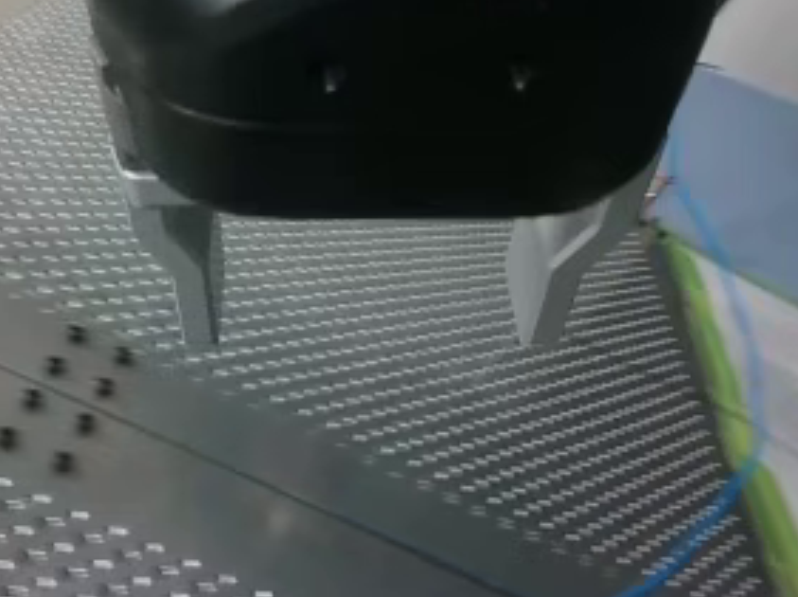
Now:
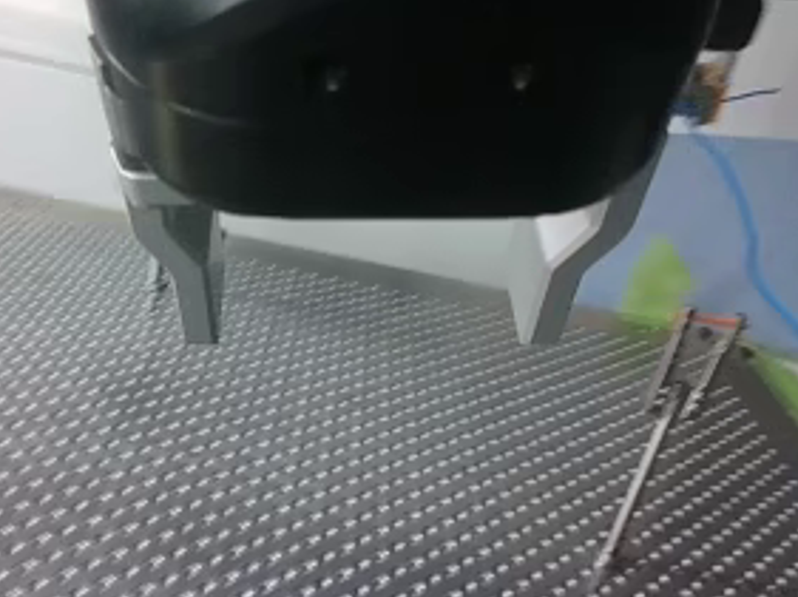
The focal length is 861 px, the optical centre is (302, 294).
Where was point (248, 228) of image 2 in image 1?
hidden
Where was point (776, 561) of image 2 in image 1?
[637, 355]
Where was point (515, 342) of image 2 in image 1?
hidden
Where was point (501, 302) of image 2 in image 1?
hidden
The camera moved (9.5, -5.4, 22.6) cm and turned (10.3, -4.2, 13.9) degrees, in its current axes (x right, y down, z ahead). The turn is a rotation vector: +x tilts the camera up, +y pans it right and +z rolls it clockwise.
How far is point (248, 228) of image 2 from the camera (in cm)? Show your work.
Same point in image 1: hidden, so can't triangulate
Depth by eye: about 91.1 cm
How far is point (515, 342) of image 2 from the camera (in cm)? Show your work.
Same point in image 1: hidden, so can't triangulate
Depth by eye: about 77.3 cm
